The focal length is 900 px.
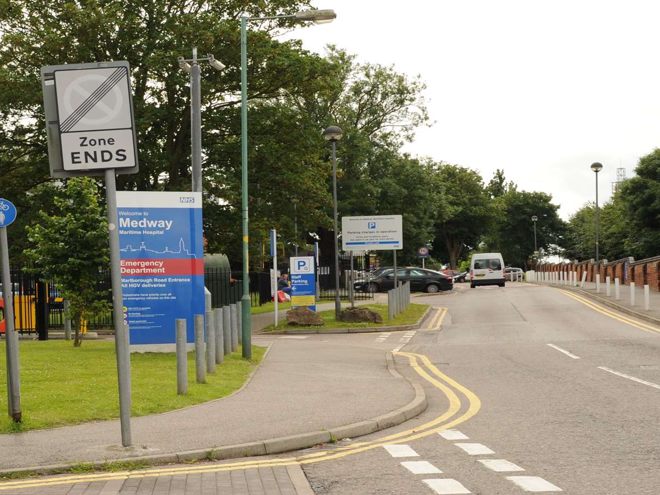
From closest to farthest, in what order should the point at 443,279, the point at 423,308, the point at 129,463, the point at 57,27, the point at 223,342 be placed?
1. the point at 129,463
2. the point at 223,342
3. the point at 57,27
4. the point at 423,308
5. the point at 443,279

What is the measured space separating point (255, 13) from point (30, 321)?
1370 cm

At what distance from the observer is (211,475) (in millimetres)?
7812

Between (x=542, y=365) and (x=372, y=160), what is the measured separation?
40688 mm

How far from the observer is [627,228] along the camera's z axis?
63.3 metres

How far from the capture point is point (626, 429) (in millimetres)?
9673

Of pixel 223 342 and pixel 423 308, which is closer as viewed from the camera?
pixel 223 342

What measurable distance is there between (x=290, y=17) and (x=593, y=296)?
81.5ft

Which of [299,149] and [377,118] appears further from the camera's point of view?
[377,118]

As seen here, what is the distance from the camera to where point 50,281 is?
20.7 meters

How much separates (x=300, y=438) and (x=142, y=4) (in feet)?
83.9

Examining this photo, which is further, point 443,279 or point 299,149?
point 443,279

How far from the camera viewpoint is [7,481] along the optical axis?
305 inches

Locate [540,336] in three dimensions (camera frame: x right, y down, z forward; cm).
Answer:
(563, 240, 2382)

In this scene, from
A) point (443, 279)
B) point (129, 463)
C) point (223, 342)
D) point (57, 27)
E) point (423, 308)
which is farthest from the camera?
point (443, 279)

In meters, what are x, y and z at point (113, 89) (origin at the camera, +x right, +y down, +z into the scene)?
(-2.09, -1.53, 8.82)

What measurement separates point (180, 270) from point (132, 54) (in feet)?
49.3

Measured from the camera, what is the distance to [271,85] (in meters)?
33.8

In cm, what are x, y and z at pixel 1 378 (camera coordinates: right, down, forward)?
(-500, 199, 1408)

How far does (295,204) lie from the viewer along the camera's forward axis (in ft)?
114

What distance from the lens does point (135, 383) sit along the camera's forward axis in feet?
45.8

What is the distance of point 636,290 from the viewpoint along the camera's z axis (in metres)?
43.3

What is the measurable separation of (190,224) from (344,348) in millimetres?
5567
